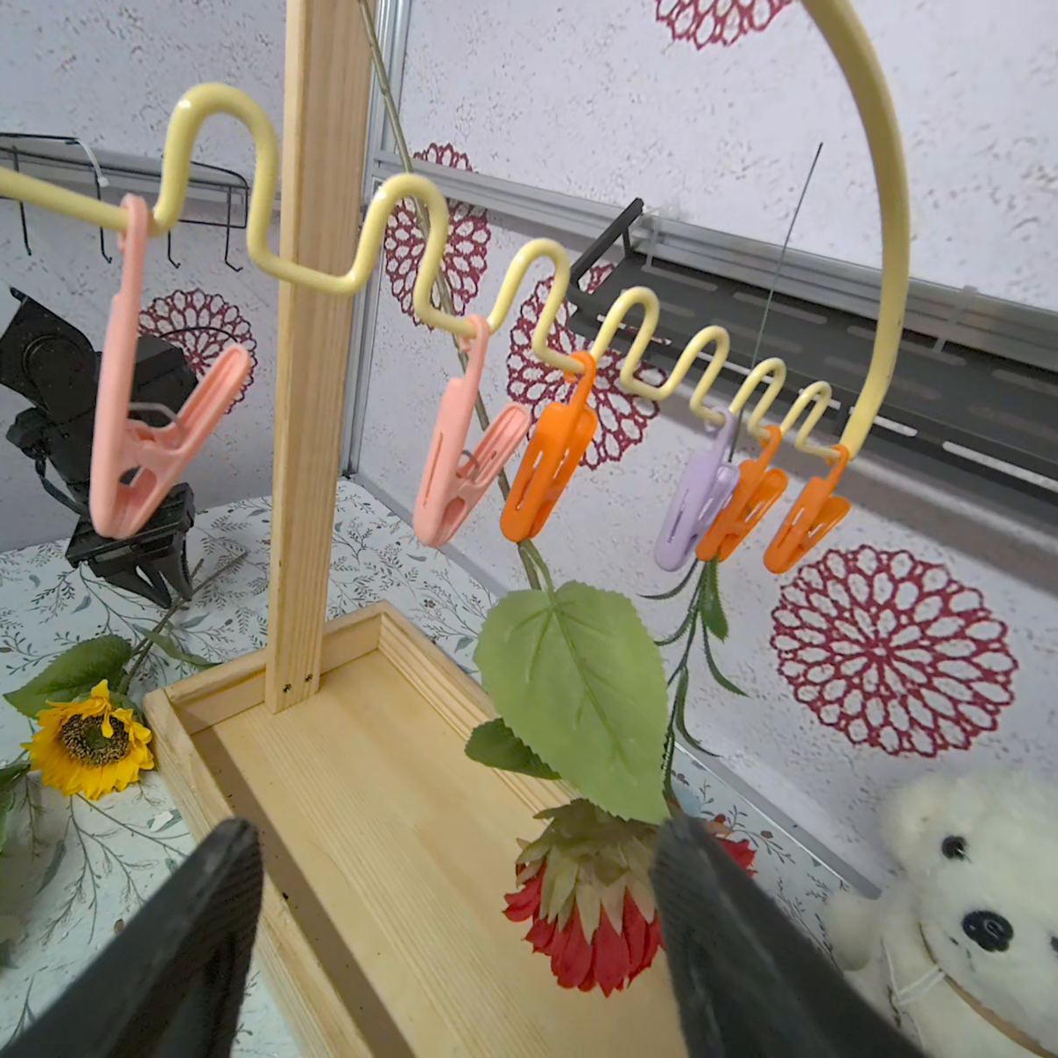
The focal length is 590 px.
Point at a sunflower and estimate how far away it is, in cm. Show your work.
Position in the image: (90, 751)
Edges: (68, 703), (115, 790)
Span in pixels = √((115 - 68)² + (790 - 703)²) = 99 px
Real span ≈ 7.3 cm
Depth = focal length × real span / span in pixels = 590 × 7.3 / 99 = 43.5 cm
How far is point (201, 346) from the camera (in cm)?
76.9
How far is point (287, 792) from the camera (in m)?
0.468
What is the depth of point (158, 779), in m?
0.464
